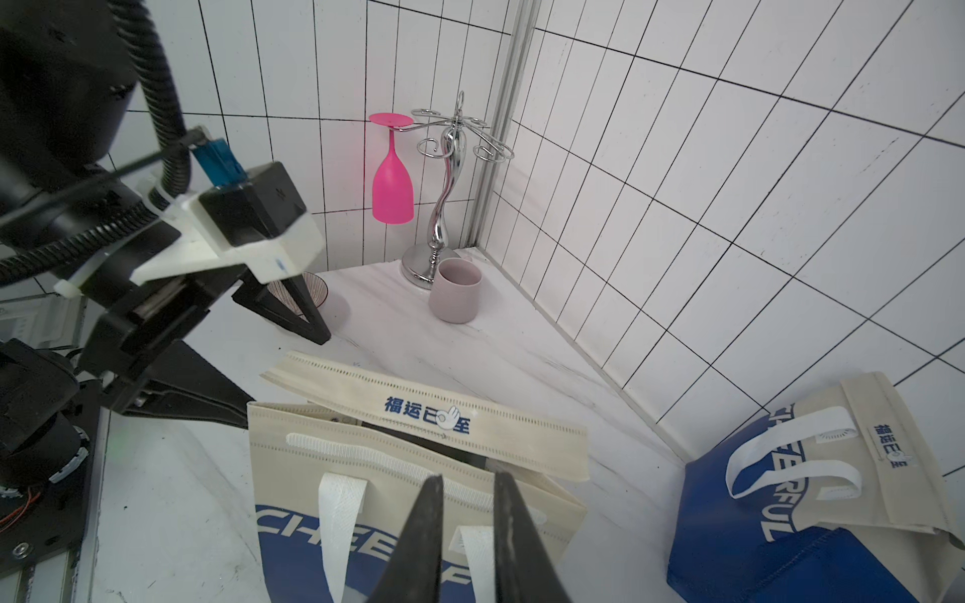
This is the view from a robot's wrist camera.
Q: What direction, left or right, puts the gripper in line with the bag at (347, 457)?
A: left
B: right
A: A: left
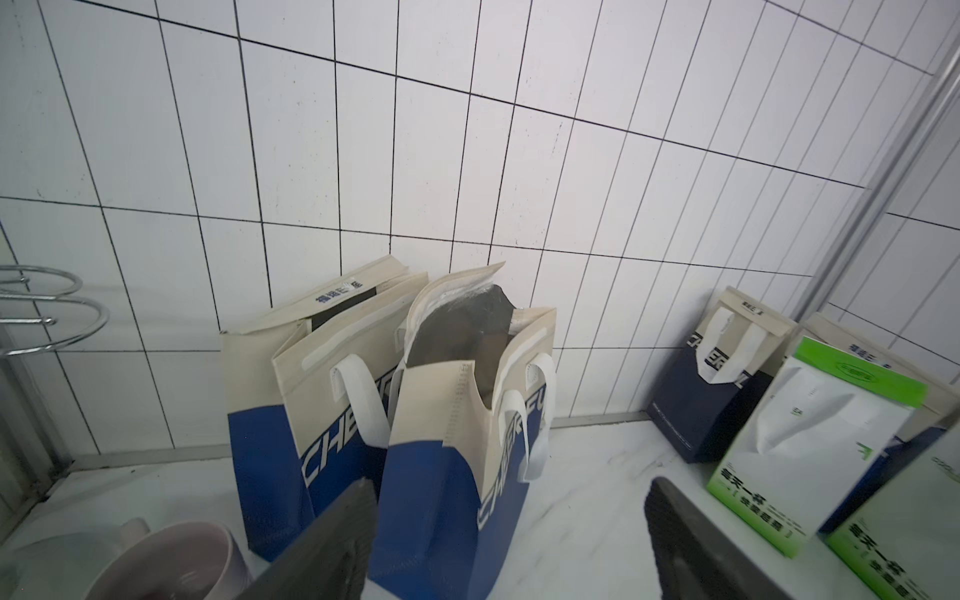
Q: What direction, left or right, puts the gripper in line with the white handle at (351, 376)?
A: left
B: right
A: A: left
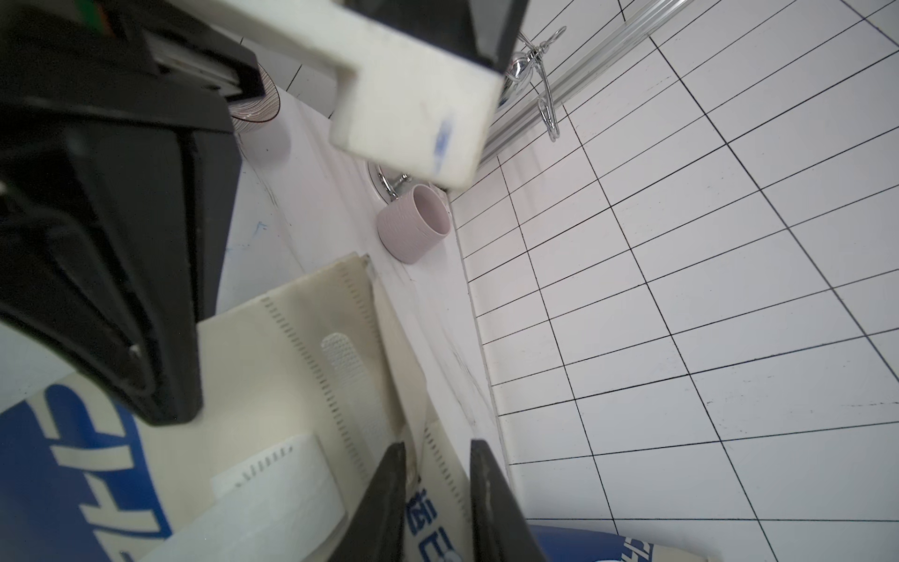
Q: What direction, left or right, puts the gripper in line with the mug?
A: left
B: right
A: A: left
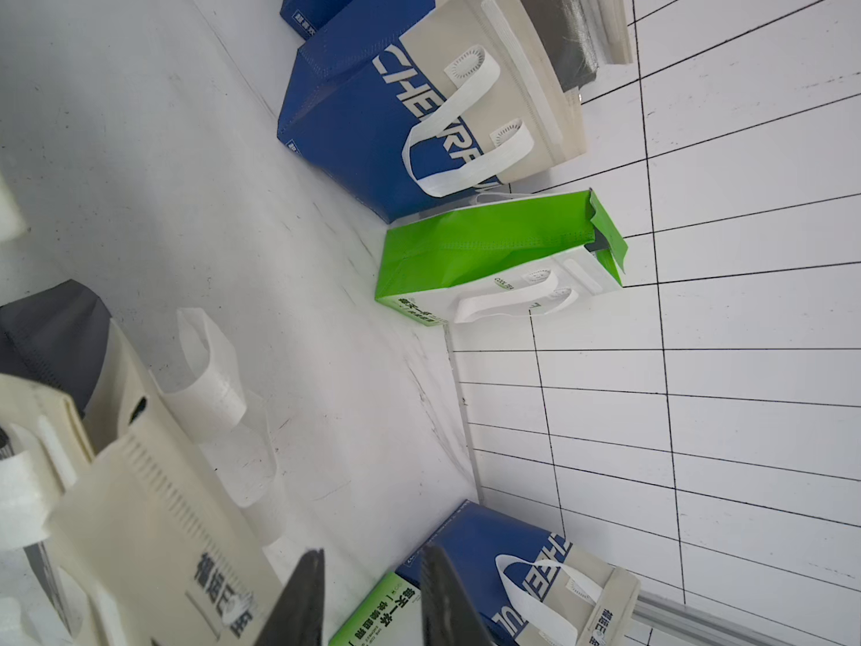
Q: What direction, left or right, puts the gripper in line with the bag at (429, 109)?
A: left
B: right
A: B: right
